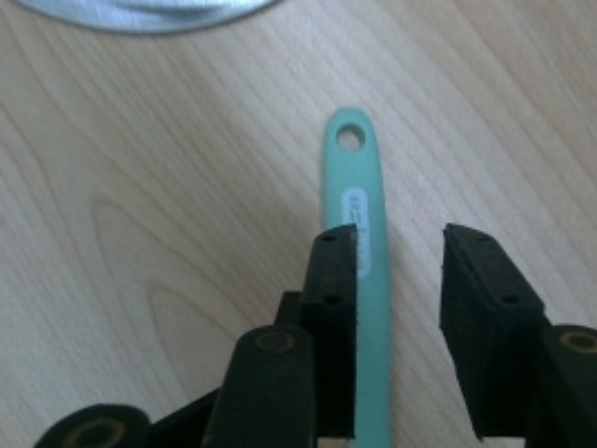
> Need depth of the spot at pixel (186, 192) from the camera. (in meters)
0.144 metres
> how far away is the spot at pixel (14, 96) from the camera in this shot
(in meters)
0.146 metres
> In this photo, does the spot at pixel (428, 119) lie less than 0.3 metres from the point the shot was taken from? Return a boolean.
true
> How far back from the lens is the spot at pixel (422, 52) in meters?
0.139 metres
> How far off is the spot at pixel (466, 203) from whoever took this picture in meters?
0.139 metres
